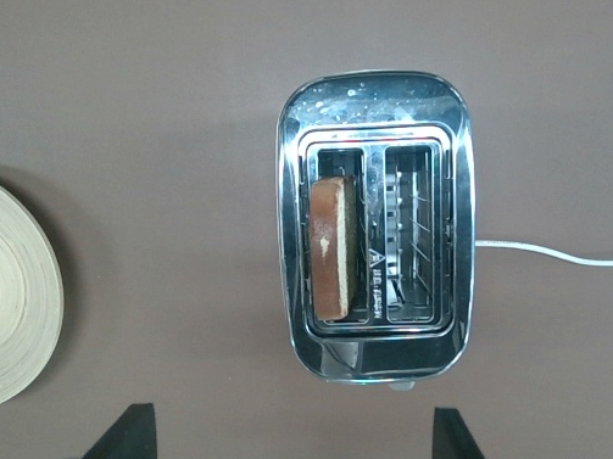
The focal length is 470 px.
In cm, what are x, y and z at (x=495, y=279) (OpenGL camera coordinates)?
(22.3, -5.9, -54.4)

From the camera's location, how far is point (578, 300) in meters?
0.539

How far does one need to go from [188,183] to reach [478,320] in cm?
38.0

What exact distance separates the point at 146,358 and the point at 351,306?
1.070 ft

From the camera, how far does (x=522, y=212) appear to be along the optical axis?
20.97 inches

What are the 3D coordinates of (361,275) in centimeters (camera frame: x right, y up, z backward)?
(4.5, -3.8, -38.5)

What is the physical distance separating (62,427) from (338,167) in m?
0.511

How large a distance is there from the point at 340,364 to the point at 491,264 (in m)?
0.257

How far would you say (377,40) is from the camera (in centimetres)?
52.5

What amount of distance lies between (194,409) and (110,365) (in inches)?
4.67

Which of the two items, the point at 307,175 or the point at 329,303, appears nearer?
the point at 329,303

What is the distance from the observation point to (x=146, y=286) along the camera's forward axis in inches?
22.82

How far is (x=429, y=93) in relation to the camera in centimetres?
35.3

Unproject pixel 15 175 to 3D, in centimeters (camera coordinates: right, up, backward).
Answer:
(-34.6, 6.3, -57.8)

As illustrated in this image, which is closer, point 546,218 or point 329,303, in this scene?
point 329,303

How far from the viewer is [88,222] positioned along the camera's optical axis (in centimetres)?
57.7

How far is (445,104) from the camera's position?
35.2cm

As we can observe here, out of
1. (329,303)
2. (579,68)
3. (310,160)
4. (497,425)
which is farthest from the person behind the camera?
(497,425)

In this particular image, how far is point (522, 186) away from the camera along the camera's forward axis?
1.737 ft

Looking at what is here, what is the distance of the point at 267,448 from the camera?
592mm

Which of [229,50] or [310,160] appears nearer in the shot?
[310,160]

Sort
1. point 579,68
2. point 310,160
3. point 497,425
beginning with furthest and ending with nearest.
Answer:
point 497,425, point 579,68, point 310,160

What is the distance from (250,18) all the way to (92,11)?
17.9 centimetres
